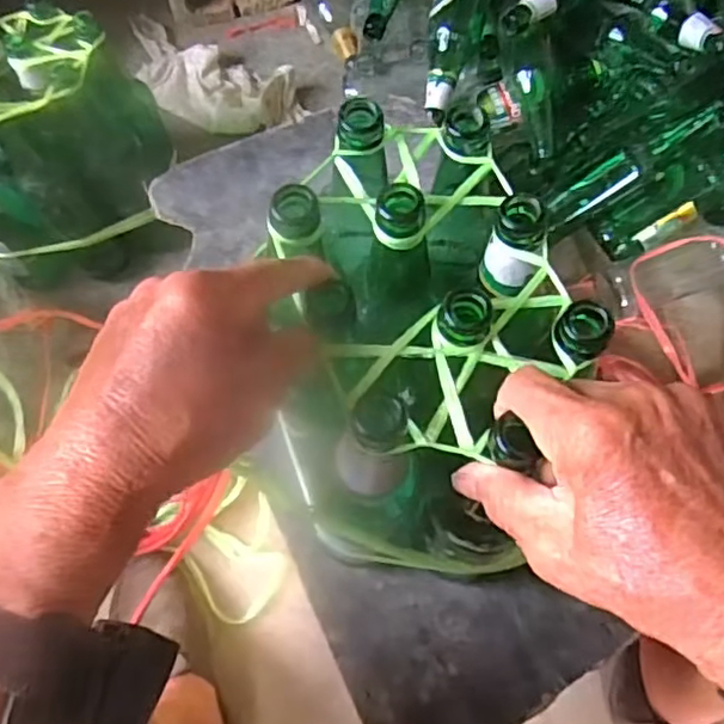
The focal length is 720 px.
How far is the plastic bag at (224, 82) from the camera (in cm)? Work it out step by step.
Edges: (143, 60), (305, 115)
Physical size ≈ 24.3 cm
Size in pixels = √((305 - 143)² + (115 - 60)²) = 171 px
Depth = focal length · physical size / size in pixels = 720 · 24.3 / 171 = 102.3 cm
